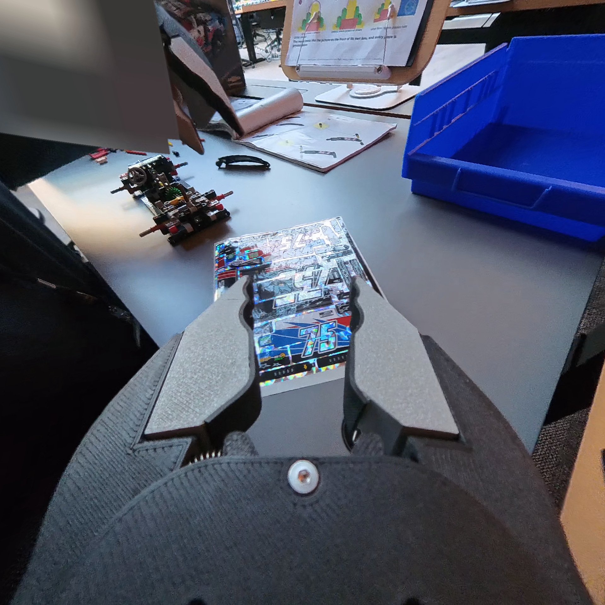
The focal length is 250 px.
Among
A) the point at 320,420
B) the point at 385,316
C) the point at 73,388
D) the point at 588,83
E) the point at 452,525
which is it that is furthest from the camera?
the point at 588,83

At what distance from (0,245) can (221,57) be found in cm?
89.4

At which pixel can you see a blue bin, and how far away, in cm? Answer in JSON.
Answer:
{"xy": [523, 147], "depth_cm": 36.7}

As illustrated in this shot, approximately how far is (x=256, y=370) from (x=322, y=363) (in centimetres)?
12.4

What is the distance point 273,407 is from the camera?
0.596 ft

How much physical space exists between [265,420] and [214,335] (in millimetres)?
111

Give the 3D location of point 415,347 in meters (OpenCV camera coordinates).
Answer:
(0.039, 0.015, 0.087)

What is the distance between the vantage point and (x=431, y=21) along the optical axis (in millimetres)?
417

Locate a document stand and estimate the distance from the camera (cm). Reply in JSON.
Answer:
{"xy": [343, 72], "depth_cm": 50.1}

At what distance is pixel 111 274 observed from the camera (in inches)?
11.87

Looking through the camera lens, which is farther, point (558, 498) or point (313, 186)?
point (313, 186)

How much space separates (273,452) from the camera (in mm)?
164

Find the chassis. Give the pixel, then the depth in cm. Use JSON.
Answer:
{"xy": [170, 193], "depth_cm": 34.9}

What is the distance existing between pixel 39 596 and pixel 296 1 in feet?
2.72

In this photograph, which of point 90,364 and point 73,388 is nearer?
point 73,388

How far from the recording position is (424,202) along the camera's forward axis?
315 millimetres

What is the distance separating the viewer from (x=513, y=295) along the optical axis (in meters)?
0.22

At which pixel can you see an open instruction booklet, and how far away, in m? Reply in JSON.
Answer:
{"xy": [320, 137], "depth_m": 0.477}

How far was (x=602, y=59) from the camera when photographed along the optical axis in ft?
1.07

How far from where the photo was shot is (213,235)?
32.6 centimetres

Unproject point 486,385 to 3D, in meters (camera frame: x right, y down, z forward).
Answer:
(0.126, 0.057, 0.173)
